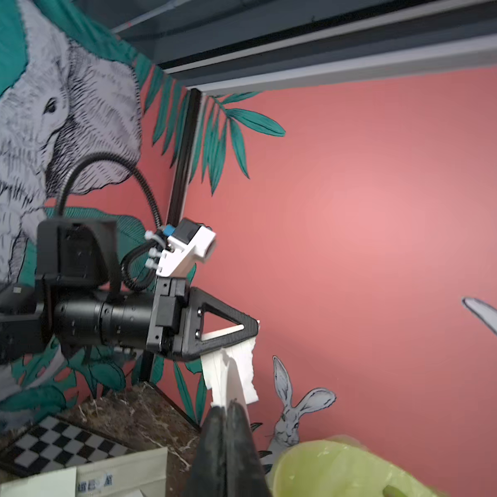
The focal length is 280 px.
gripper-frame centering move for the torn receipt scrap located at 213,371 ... Left: 10 millimetres and down: 134 millimetres
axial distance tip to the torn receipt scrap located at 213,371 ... 138 millimetres
